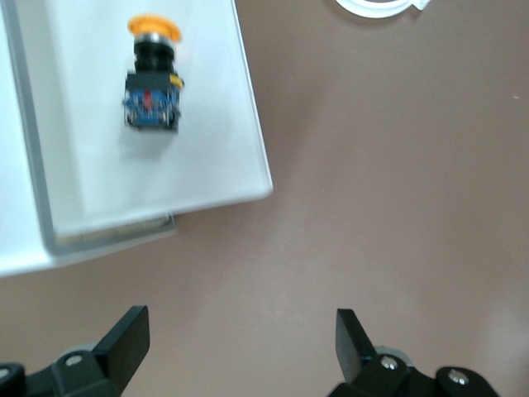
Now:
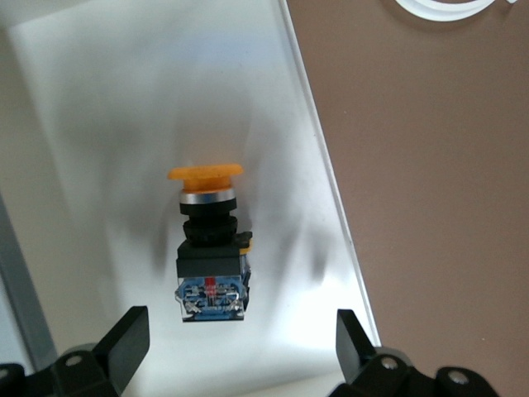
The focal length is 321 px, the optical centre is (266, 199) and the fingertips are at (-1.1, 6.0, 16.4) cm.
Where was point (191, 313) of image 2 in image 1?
[131, 119]
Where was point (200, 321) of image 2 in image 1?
[137, 128]
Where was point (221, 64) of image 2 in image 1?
out of view
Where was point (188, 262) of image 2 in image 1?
[133, 76]
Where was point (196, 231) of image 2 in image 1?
[142, 59]
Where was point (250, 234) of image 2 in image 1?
[182, 82]
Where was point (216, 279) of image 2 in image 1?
[151, 94]
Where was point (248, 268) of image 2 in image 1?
[178, 103]
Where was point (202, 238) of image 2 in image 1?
[145, 64]
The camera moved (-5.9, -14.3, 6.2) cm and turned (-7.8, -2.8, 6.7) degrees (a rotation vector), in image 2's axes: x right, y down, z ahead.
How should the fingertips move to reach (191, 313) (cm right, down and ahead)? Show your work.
Match in image 1: (131, 119)
Lens distortion: small
With the camera's turn undone = (131, 119) rotated by (7.8, 2.8, -6.7) degrees = (133, 89)
Parallax in y = 89 − 313 = -224 px
Pixels from centre = 89 − 199 = -110 px
Depth = (focal length × move down − pixels from centre × move ahead) ÷ parallax = (321 × (-14.3) − (-110) × 6.2) ÷ (-224) = (-4590.3 − (-682)) ÷ (-224) = -3908.3 ÷ (-224) = 17.4 cm
Right of the camera = (x − centre x) × depth ÷ focal length = (191 − 266) × 17.4 ÷ 321 = -4.1 cm
Down from the camera = (y − centre y) × depth ÷ focal length = (313 − 199) × 17.4 ÷ 321 = 6.2 cm
From the fingertips = (right, down, depth) − fingertips = (-4.1, 6.2, 17.4) − (-1.1, 6.0, 16.4) = (-3.0, 0.2, 1.0) cm
Is that point where the fingertips would close? maybe
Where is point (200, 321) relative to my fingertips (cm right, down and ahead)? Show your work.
Match in image 1: (137, 128)
Lens distortion: small
With the camera's turn undone = (137, 128) rotated by (7.8, 2.8, -6.7) degrees = (140, 98)
Parallax in y = 98 − 321 = -223 px
Pixels from centre = 98 − 199 = -101 px
Depth = (focal length × move down − pixels from centre × move ahead) ÷ parallax = (321 × (-14.3) − (-101) × 6.2) ÷ (-223) = (-4590.3 − (-626.2)) ÷ (-223) = -3964.1 ÷ (-223) = 17.8 cm
Right of the camera = (x − centre x) × depth ÷ focal length = (200 − 266) × 17.8 ÷ 321 = -3.7 cm
Down from the camera = (y − centre y) × depth ÷ focal length = (321 − 199) × 17.8 ÷ 321 = 6.8 cm
From the fingertips = (right, down, depth) − fingertips = (-3.7, 6.8, 17.8) − (-1.1, 6.0, 16.4) = (-2.6, 0.8, 1.4) cm
Is that point where the fingertips would close? maybe
